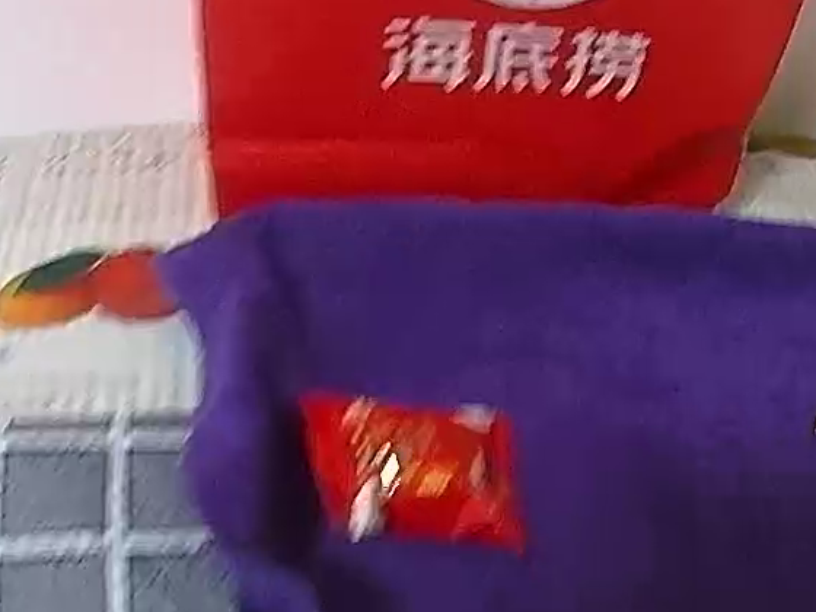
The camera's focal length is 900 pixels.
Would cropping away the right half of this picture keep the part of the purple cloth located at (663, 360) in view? no
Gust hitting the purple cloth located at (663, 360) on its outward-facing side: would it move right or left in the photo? left
